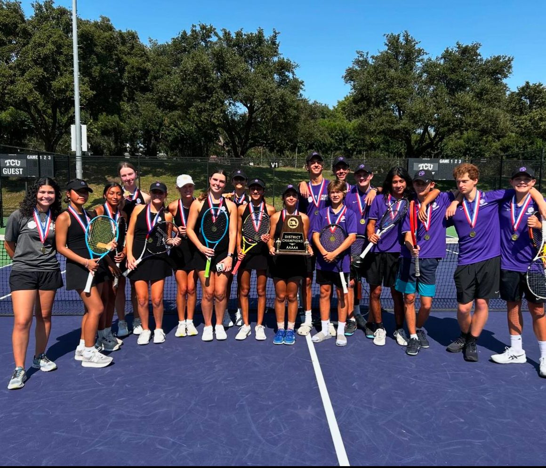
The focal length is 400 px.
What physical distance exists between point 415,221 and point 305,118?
28.6 m

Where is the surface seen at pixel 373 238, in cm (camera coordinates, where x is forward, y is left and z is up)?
(468, -118, -6)

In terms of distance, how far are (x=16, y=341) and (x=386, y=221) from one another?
157 inches

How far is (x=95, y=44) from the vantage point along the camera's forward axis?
25.4m

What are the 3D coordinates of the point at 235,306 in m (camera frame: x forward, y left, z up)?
(6.38, 0.60, -1.15)

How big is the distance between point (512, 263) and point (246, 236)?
290 cm

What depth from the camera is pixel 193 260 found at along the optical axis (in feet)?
16.0

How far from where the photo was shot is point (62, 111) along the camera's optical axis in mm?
25547

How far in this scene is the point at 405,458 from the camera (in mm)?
2809

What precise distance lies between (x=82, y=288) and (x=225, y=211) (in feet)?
5.66

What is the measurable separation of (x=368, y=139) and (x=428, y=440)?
27328 millimetres

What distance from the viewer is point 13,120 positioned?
2873 cm

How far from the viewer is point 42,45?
21500 mm

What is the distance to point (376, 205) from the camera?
480cm

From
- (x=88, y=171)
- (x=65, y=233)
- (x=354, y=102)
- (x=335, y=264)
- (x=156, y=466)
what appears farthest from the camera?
(x=354, y=102)

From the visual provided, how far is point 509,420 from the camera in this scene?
329cm

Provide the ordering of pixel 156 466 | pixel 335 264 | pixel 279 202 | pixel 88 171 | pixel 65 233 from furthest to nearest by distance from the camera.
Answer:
pixel 88 171, pixel 279 202, pixel 335 264, pixel 65 233, pixel 156 466

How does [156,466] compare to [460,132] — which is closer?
[156,466]

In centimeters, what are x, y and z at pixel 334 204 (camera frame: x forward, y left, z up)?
(470, -72, 35)

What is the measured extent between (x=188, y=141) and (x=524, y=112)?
31.4 meters

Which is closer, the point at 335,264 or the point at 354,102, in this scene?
the point at 335,264

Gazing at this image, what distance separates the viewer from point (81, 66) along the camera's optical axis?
2428 cm

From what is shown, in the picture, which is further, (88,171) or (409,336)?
(88,171)
